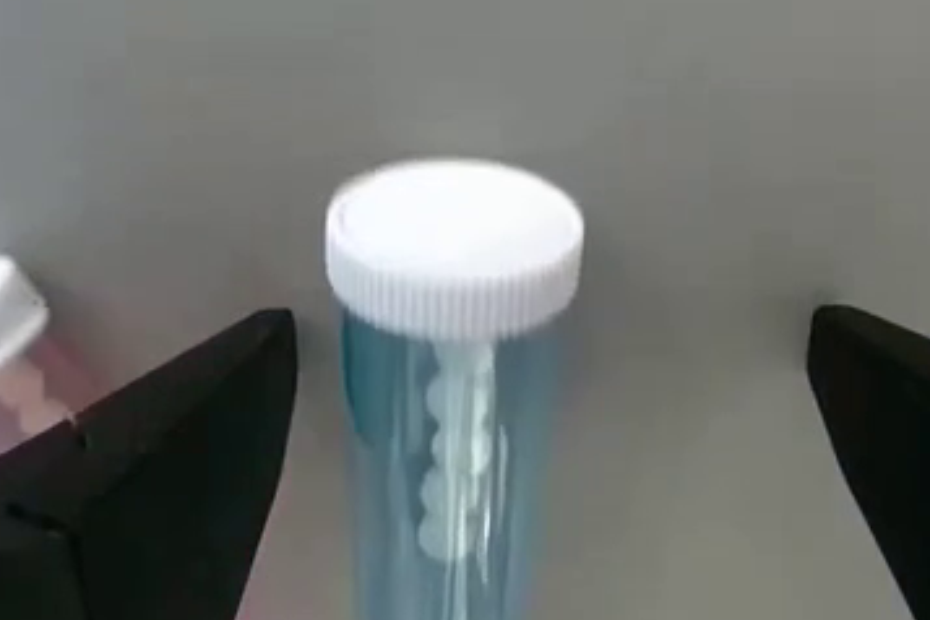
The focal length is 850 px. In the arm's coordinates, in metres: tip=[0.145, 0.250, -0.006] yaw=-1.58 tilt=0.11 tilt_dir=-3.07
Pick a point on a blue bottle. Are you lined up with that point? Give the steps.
Blue bottle: pixel (451, 230)
Where the gripper would land: (576, 350)
Error right in the image ≈ -0.015 m
Error up in the image ≈ 0.024 m
Image right, in the arm's axes = (cos(yaw), sin(yaw)) = (cos(-1.58), sin(-1.58)) = (-0.009, -1.000)
Image up, in the arm's axes = (-sin(yaw), cos(yaw)) = (1.000, -0.009)
Move = error right × image right + error up × image up = -0.015 × (-0.009, -1.000) + 0.024 × (1.000, -0.009) = (0.024, 0.015) m
Goal = tip + move = (0.145, 0.250) + (0.024, 0.015) = (0.169, 0.265) m
Length of the move = √(0.024² + 0.015²) = 0.028 m
Lined up (within 0.02 m)? 0.028 ≥ 0.02, so no
